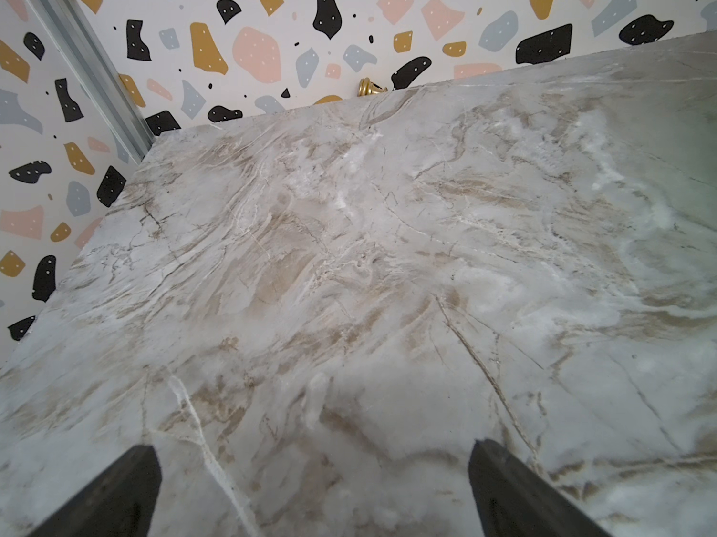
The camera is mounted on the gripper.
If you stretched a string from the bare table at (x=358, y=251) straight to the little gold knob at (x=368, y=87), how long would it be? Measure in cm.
That's roughly 26.1 centimetres.
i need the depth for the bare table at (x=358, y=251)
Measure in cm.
Approximately 24.3 centimetres.
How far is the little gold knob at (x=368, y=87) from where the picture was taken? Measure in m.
The camera is 0.409 metres from the little gold knob at (x=368, y=87).
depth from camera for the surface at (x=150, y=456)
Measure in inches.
Roughly 3.2 inches from the viewpoint.
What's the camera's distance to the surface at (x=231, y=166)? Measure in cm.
Maybe 34.8 centimetres.
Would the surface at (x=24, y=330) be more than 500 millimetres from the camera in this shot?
no
